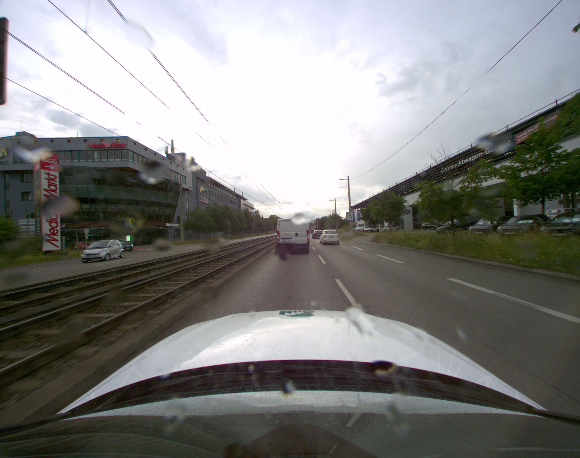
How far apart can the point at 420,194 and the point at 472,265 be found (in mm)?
6343

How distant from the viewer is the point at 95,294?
5.51 meters

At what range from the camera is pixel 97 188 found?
4224cm

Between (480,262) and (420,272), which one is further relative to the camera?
(480,262)

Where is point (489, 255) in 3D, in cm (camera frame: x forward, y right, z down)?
(929, 837, 119)

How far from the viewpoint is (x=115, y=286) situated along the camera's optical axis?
613 cm

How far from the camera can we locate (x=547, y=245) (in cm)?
808

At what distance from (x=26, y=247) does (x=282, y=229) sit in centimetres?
3211

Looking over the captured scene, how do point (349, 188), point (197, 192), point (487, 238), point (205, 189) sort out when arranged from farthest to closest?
point (205, 189) > point (197, 192) > point (349, 188) > point (487, 238)

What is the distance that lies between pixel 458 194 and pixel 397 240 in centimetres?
694

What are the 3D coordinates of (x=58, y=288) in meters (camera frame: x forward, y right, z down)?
(6.68, -7.23, 1.86)

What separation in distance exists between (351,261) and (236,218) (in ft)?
196

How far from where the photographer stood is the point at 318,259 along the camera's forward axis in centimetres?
1063

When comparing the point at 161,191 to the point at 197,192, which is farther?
the point at 197,192

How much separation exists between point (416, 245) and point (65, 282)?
17847mm

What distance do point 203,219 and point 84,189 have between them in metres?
22.0

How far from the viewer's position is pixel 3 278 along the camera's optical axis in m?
9.46

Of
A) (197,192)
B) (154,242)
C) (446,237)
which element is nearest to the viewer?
(446,237)

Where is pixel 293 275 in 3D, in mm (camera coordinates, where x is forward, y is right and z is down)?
(7232, -17, 1568)

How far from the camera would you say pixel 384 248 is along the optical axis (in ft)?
52.2

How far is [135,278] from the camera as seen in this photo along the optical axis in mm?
7126

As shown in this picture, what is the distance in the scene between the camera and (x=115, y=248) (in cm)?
1680

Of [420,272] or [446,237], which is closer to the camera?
[420,272]
